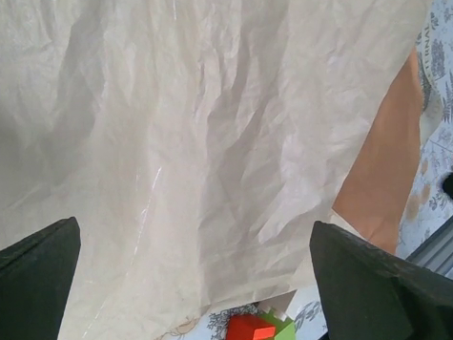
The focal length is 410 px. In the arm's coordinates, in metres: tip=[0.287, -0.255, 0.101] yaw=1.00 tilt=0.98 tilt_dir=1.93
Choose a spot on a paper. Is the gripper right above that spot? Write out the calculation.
Paper: pixel (135, 90)
Where the gripper would land: (82, 198)
Error right in the image ~ -0.001 m
Error up in the image ~ 0.053 m
Image right, in the arm's axes = (cos(yaw), sin(yaw)) = (cos(1.00), sin(1.00)) = (0.540, 0.841)
Image up, in the arm's axes = (-sin(yaw), cos(yaw)) = (-0.841, 0.540)
Move = error right * image right + error up * image up = -0.001 * (0.540, 0.841) + 0.053 * (-0.841, 0.540) = (-0.045, 0.028) m
New position = tip + move = (0.287, -0.255) + (-0.045, 0.028) = (0.242, -0.227) m
Distance to move = sqrt((-0.045)**2 + 0.028**2) = 0.053 m
Lined up (within 0.02 m)? 0.053 >= 0.02, so no
